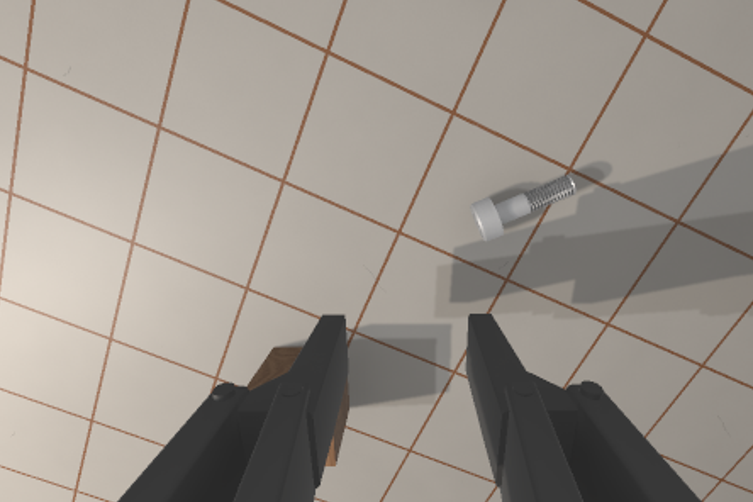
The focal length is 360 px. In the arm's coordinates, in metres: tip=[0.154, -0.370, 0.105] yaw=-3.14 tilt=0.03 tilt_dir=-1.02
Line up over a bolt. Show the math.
Bolt: pixel (518, 206)
Going straight down, the gripper lands at: (408, 304)
Error right in the image ≈ 0.039 m
Error up in the image ≈ 0.043 m
Image right, in the arm's axes = (cos(yaw), sin(yaw)) = (cos(-3.14), sin(-3.14)) = (-1.000, -0.002)
Image up, in the arm's axes = (-sin(yaw), cos(yaw)) = (0.002, -1.000)
Move = error right · image right + error up · image up = 0.039 · (-1.000, -0.002) + 0.043 · (0.002, -1.000) = (-0.039, -0.043) m
Target = tip + move = (0.154, -0.370) + (-0.039, -0.043) = (0.115, -0.413) m
Length of the move = √((-0.039)² + (-0.043)²) = 0.058 m
Lined up to begin with (within 0.02 m)? 0.058 ≥ 0.02, so no
